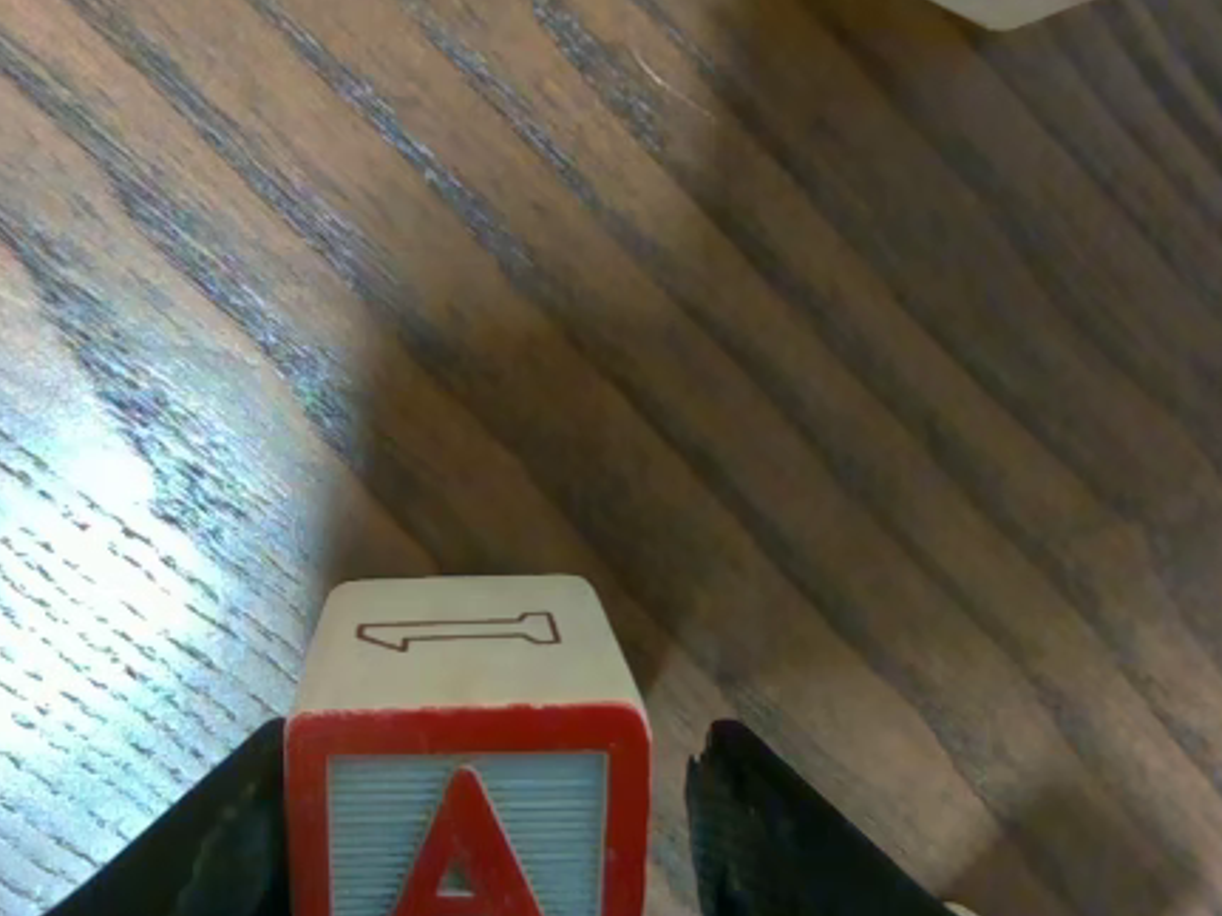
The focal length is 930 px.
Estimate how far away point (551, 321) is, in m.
0.098
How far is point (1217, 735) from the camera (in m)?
0.114
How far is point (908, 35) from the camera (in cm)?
9.4
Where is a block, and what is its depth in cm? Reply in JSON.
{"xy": [466, 727], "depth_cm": 7.4}
